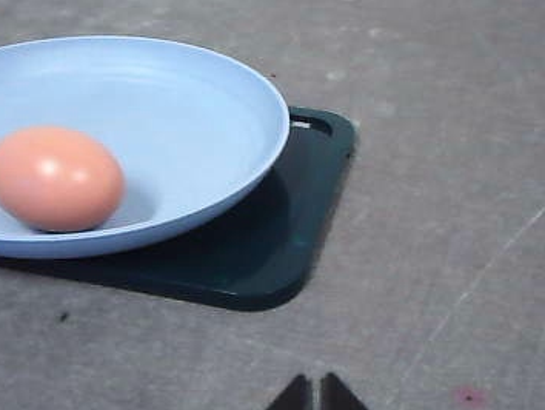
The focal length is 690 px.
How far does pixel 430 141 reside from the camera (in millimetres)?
401

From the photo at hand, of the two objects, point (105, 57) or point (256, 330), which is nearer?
point (256, 330)

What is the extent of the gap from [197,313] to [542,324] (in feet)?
0.466

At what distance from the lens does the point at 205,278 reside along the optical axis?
290 millimetres

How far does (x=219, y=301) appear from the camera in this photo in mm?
285

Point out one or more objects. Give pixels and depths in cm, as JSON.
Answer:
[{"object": "light-blue plate", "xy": [179, 114], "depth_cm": 39.1}, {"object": "flat black tray", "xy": [256, 261], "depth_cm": 30.1}, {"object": "pinkish-brown egg", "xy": [56, 179], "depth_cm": 29.4}]

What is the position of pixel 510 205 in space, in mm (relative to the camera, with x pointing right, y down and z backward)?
(121, 0, -349)

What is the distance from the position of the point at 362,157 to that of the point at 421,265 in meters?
0.092

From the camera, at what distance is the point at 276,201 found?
1.110 ft

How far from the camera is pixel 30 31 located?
51.1 cm

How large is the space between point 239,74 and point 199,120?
0.114 feet

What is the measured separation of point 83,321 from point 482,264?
0.570 feet

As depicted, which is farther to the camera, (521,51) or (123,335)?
(521,51)

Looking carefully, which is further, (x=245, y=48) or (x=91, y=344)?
(x=245, y=48)

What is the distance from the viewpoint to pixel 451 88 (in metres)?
0.457

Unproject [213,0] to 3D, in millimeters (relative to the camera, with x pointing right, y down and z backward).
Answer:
(-47, -165, -573)

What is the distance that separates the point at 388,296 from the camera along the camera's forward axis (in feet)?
0.961

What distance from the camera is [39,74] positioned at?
40.8cm
